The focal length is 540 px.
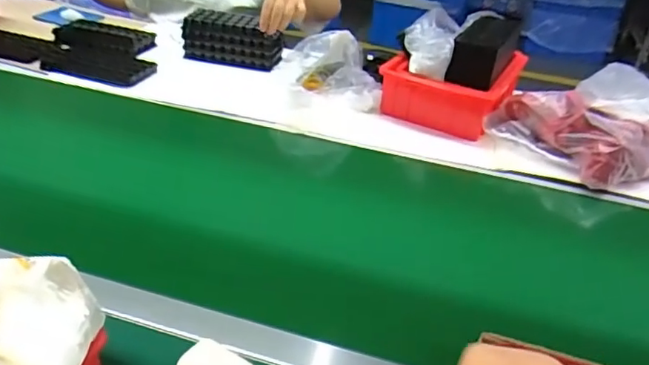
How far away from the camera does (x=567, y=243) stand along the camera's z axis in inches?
36.87

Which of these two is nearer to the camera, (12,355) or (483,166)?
(12,355)

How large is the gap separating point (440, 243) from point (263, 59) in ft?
1.742

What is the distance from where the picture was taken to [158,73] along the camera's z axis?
1069 millimetres

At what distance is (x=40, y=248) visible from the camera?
1.331 meters

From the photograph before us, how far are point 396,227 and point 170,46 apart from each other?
0.639m

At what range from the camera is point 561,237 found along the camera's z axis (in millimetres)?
943

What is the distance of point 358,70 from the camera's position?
1.018 metres

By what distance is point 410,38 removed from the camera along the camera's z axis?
0.974 m

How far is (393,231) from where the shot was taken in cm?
109.8

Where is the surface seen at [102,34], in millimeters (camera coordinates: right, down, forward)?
(-488, -325, 1189)

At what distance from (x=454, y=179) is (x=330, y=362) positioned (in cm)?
58.7

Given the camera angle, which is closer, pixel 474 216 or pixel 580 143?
pixel 580 143

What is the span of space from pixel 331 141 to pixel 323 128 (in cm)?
2.6

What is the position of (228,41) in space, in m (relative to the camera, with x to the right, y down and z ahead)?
(-0.206, -0.303, 1.161)

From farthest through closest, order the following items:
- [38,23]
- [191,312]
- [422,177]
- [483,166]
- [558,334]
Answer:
1. [38,23]
2. [422,177]
3. [558,334]
4. [483,166]
5. [191,312]

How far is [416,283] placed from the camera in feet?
3.558

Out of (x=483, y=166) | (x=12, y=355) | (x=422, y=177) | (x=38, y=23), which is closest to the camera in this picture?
(x=12, y=355)

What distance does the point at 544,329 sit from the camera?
3.147 feet

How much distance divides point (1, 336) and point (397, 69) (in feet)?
2.533

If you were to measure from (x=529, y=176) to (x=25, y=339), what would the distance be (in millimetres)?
704

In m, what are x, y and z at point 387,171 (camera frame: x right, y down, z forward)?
(0.127, -0.022, 1.088)

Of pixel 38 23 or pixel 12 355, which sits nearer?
pixel 12 355
